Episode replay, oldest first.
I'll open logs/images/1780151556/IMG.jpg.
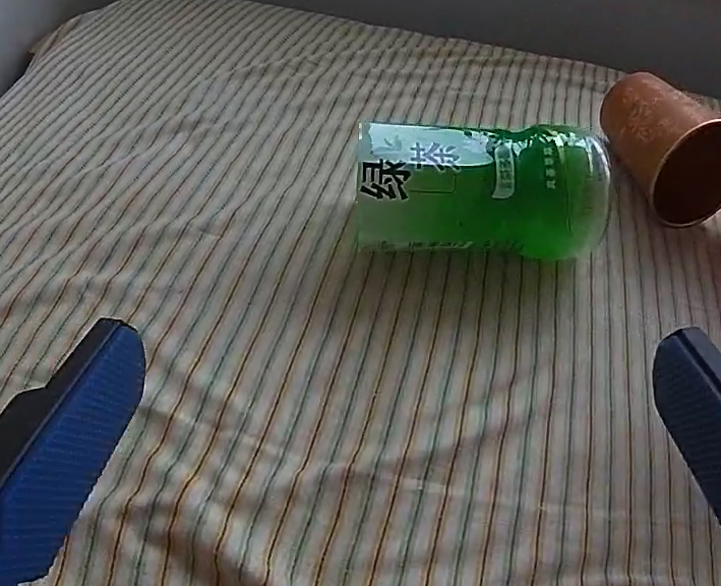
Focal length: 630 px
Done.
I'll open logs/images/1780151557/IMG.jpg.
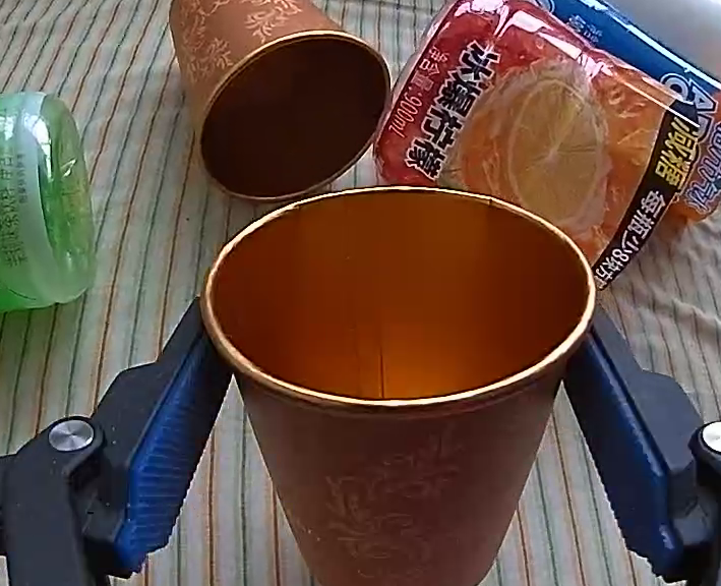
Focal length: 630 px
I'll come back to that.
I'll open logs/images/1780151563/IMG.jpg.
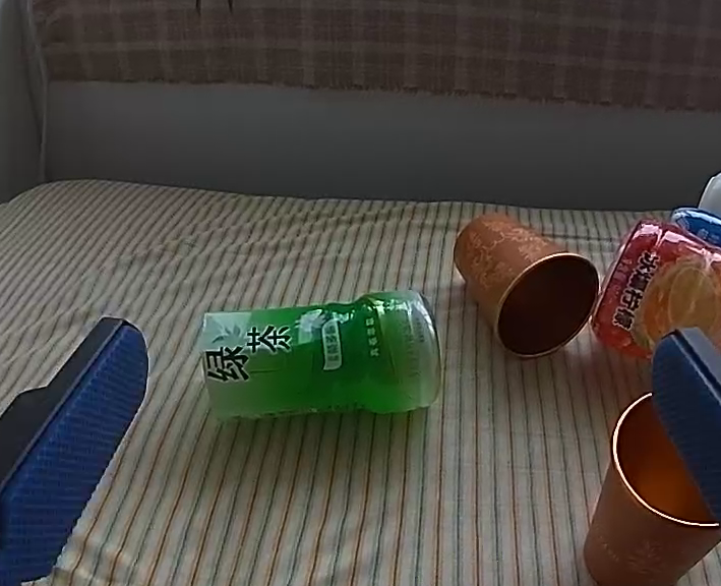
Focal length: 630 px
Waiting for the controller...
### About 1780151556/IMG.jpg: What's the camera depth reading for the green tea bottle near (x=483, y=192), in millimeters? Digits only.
267

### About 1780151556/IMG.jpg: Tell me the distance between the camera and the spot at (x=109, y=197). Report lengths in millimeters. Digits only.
309

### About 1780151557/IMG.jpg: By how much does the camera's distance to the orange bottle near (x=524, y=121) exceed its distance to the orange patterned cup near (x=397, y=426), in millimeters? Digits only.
93

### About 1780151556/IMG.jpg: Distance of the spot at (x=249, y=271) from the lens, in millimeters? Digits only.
288

